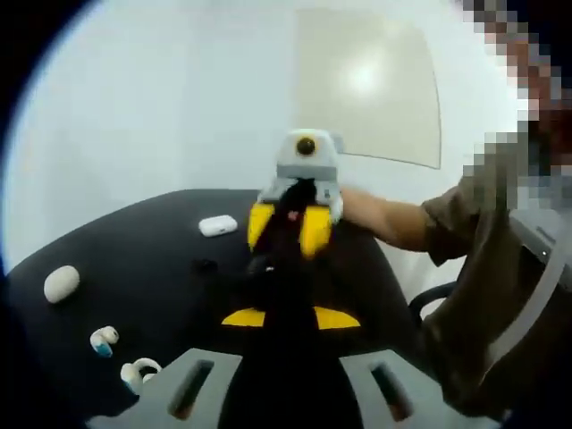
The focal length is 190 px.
What's the 3D distance the spot at pixel (158, 272) to the spot at pixel (188, 235)? Give it in cm.
Answer:
10.5cm
Would you say the spot at pixel (373, 71) or the spot at pixel (188, 235) is farther from the camera?
Answer:
the spot at pixel (373, 71)
Please tell me whether the spot at pixel (392, 228) or the spot at pixel (164, 180) is farther from the camera.
Answer:
the spot at pixel (164, 180)
Can you tell how far the spot at pixel (158, 272) is from the camera? Give it in cm.
Answer:
16.4cm
What's the depth to the spot at pixel (315, 81)? Give it in cm.
Answer:
55.2cm
Find the distance between the spot at pixel (357, 205) and the camera. Give it in cm.
Answer:
29.8cm
Kindly provide the distance between the spot at pixel (164, 180) and the spot at pixel (315, 81). Give it in cm.
Answer:
68.7cm
Based on this photo, what's the distance between the spot at pixel (392, 228) and the spot at pixel (373, 71)? Give it in cm.
Answer:
63.7cm
